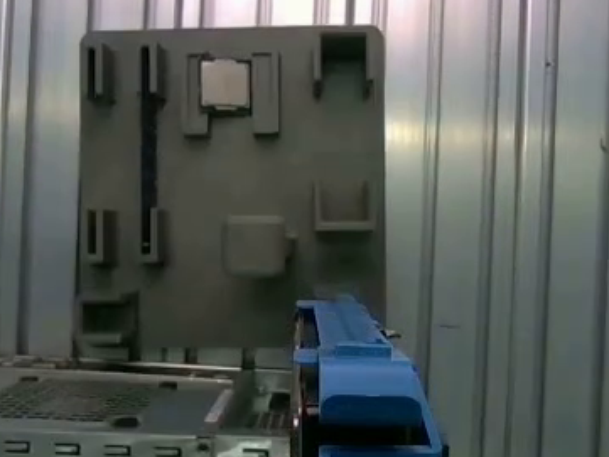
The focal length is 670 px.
Judging by eye, point (x=344, y=118) is 45.6cm from the camera.
The 3D distance between point (x=107, y=312) and point (x=344, y=118) comes to 20.3cm.
Point (x=291, y=90) and point (x=127, y=216) sit about 14.1cm from each other.
The distance between the lens and point (x=291, y=90) is 45.7cm.
The depth at point (x=107, y=312) is 43.3cm.
Along the camera's viewing axis, point (x=12, y=0) is 47.5cm out.
The actual distance between point (x=44, y=247) and point (x=12, y=0) is close to 17.6cm.
In camera coordinates, point (x=203, y=449) has a depth of 28.8cm.
